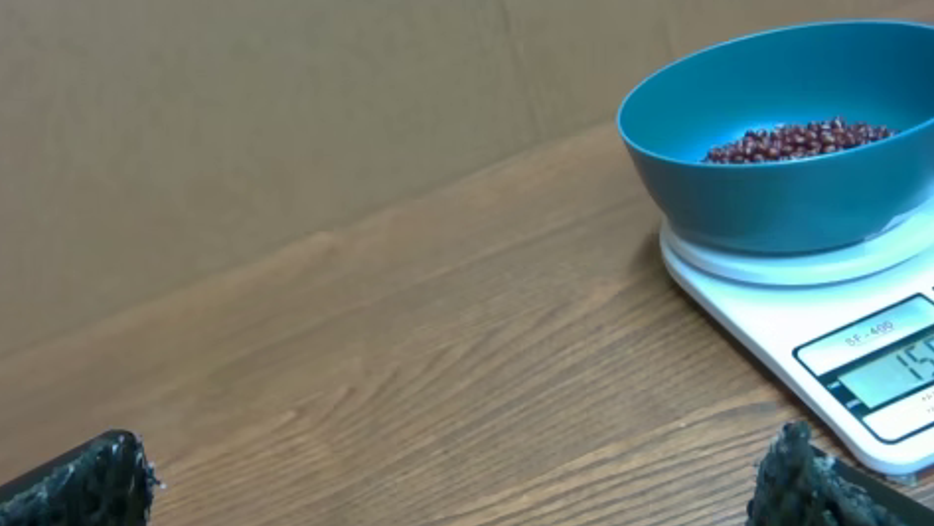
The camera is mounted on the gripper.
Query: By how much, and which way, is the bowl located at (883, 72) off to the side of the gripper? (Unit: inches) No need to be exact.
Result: right 9 in
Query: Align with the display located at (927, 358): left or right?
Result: right
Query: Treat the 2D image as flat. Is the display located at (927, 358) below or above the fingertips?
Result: above
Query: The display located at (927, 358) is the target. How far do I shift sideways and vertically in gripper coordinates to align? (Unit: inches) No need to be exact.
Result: right 8 in; down 3 in
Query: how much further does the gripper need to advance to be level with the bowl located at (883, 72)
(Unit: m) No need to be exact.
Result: about 0.29 m
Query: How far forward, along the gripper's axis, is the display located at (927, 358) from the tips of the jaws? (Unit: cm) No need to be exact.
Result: about 14 cm
